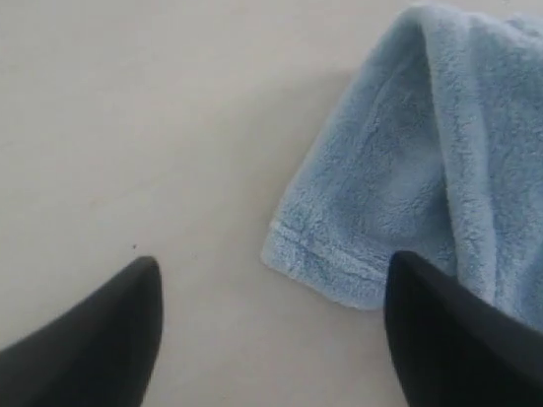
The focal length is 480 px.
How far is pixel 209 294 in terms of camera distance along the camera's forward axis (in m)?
0.225

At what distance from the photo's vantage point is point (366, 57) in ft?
0.870

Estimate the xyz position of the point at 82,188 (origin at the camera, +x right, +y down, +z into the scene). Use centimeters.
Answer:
(-8.8, -0.7, 22.8)

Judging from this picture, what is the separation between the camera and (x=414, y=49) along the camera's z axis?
0.252 meters

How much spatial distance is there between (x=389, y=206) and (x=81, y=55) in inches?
6.80

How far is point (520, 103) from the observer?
21.8 centimetres

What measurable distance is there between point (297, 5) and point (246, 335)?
0.178m

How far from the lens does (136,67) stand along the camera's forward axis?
247 mm

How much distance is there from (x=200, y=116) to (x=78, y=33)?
0.248ft

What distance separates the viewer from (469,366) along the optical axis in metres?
0.080

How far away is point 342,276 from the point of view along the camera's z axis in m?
0.231

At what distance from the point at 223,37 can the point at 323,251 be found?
0.125 metres

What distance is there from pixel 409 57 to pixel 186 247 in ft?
0.499

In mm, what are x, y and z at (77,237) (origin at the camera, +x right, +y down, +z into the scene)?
(-88, 15, 223)

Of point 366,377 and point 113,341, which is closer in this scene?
point 113,341

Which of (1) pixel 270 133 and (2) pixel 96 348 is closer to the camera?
(2) pixel 96 348

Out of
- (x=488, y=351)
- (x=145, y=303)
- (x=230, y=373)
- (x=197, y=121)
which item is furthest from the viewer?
(x=197, y=121)

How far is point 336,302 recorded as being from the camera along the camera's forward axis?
0.763 feet

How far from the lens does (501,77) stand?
217 mm

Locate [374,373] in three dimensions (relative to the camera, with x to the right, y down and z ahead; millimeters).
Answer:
(48, 78, 228)

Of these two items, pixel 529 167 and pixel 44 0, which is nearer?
pixel 529 167

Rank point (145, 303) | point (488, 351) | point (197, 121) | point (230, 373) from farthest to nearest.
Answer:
1. point (197, 121)
2. point (230, 373)
3. point (145, 303)
4. point (488, 351)

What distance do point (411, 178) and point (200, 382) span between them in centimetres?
14.0
